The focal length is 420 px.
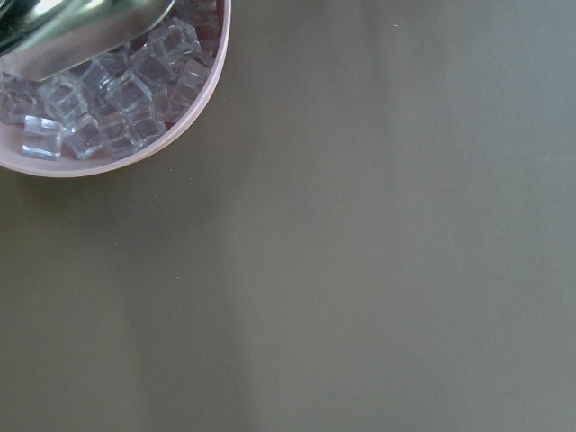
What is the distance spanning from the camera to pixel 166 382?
349 mm

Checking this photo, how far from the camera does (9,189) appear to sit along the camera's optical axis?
344 mm

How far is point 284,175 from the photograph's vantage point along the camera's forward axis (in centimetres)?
34.2

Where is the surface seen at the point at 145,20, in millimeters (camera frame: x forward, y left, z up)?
(251, 87, 118)

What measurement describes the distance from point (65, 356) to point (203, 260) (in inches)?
5.63

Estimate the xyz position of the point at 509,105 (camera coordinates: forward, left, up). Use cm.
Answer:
(33.8, -18.0, 8.9)

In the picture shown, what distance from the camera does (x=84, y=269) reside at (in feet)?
1.136

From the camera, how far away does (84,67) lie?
0.275 m

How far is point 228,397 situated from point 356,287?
0.142 meters

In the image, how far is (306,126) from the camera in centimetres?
34.0

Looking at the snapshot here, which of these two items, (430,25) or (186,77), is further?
(430,25)

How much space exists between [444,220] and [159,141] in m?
0.231

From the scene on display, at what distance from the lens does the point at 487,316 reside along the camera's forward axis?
0.345 metres

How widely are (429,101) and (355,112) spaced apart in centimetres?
6.1

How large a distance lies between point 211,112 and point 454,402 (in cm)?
31.5

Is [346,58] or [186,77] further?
[346,58]

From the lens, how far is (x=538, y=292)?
0.344 m

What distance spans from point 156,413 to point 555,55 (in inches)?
17.46

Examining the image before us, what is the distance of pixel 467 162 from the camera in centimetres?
34.0

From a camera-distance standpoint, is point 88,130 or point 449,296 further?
point 449,296

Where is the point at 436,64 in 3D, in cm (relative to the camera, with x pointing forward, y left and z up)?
(33.8, -12.0, 12.2)
